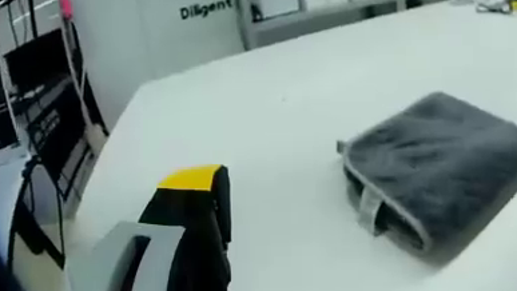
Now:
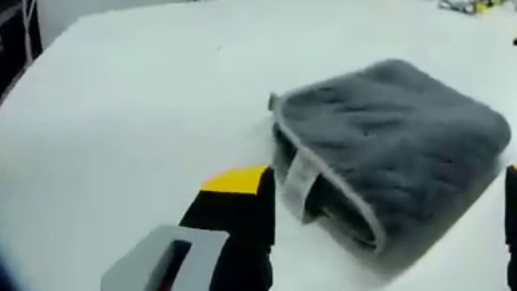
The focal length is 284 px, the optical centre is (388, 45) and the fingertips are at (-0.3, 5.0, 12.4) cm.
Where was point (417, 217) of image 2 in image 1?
[454, 225]
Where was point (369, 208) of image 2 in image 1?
[417, 222]
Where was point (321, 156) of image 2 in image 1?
[381, 188]
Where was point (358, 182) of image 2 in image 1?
[408, 204]
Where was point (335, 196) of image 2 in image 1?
[394, 216]
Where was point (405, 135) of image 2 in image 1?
[443, 164]
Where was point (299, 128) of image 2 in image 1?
[363, 168]
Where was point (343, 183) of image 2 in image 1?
[398, 206]
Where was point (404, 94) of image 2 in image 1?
[444, 125]
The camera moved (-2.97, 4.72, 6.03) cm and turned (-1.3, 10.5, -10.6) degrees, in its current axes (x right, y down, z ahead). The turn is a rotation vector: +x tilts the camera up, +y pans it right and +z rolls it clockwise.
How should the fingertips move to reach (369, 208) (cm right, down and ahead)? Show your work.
In image 1: (417, 222)
Lens distortion: large, but it has little effect on this depth
Without the rotation = (417, 222) rotated by (1.3, -10.5, 10.6) degrees = (333, 212)
Disparity in x = 333 - 369 = -36 px
Pixels from centre = 333 - 388 = -55 px
Depth = (focal length · move right - pixels from centre · move ahead) / disparity = (284 · (-2.97) - (-55) · 6.03) / (-36) = (-843.48 - (-331.65)) / (-36) = -511.83 / (-36) = 14.2 cm
Right of the camera ≈ -1.1 cm
Down from the camera ≈ 9.3 cm
Offset = (right, down, depth) - fingertips = (-1.1, 9.3, 14.2) - (-0.3, 5.0, 12.4) = (-0.8, 4.3, 1.8) cm
Is that point where the fingertips would close? no
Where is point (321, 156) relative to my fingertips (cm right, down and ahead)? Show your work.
In image 1: (381, 188)
Lens distortion: too large to triangulate
Depth by eye ≈ 18.6 cm
Right of the camera ≈ -4.8 cm
Down from the camera ≈ 7.9 cm
Offset = (right, down, depth) - fingertips = (-4.8, 7.9, 18.6) - (-0.3, 5.0, 12.4) = (-4.5, 2.9, 6.2) cm
Is that point where the fingertips would close? no
